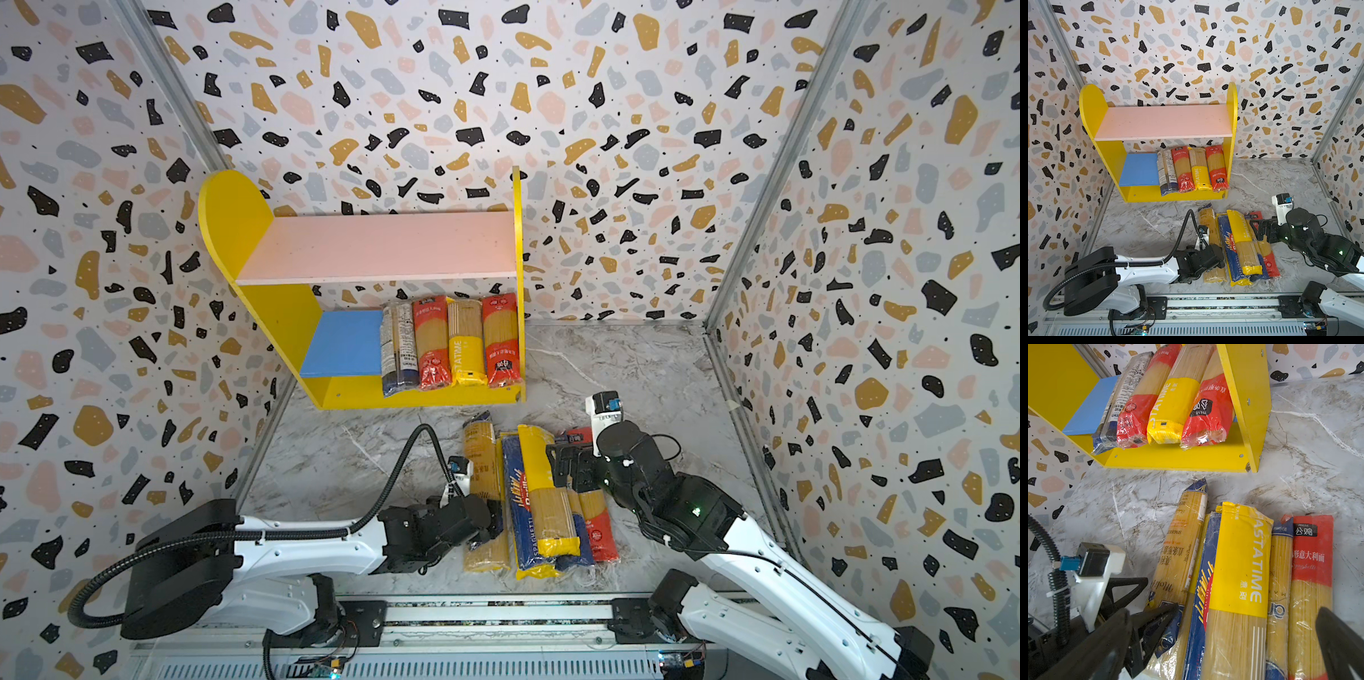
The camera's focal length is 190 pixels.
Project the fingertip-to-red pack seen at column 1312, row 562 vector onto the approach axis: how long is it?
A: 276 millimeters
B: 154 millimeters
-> B
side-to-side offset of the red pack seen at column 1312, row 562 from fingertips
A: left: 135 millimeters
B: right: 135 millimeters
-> B
